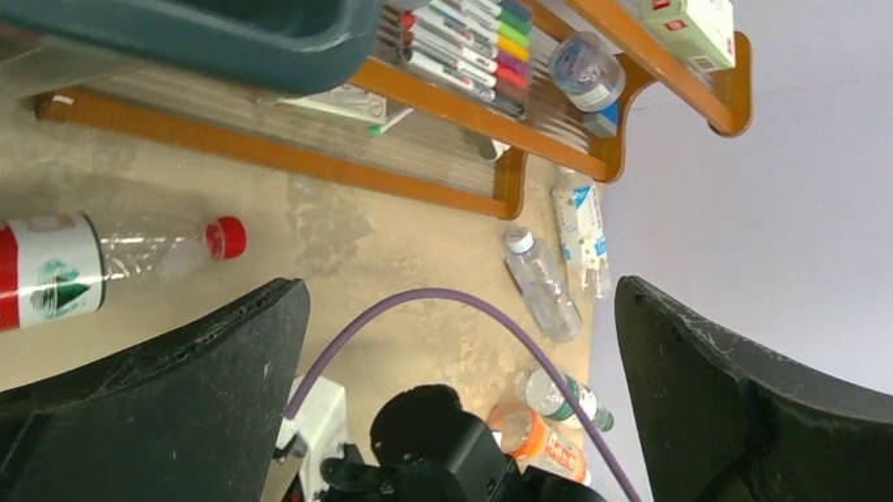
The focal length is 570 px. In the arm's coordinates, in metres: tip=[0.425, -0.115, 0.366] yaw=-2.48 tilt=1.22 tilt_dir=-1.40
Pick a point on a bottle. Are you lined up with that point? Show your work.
Bottle: pixel (20, 272)
Where the gripper would land if it went straight down: (79, 272)
Error right in the picture ≈ -0.028 m
Error up in the picture ≈ 0.000 m
Picture right, in the arm's axes = (cos(yaw), sin(yaw)) = (cos(-2.48), sin(-2.48)) = (-0.789, -0.614)
Picture up, in the arm's axes = (-sin(yaw), cos(yaw)) = (0.614, -0.789)
Move = error right · picture right + error up · picture up = -0.028 · (-0.789, -0.614) + 0.000 · (0.614, -0.789) = (0.022, 0.017) m
New position = tip + move = (0.425, -0.115) + (0.022, 0.017) = (0.447, -0.098) m
Length of the move = √(0.022² + 0.017²) = 0.028 m
Lined up (within 0.02 m)? 0.028 ≥ 0.02, so no
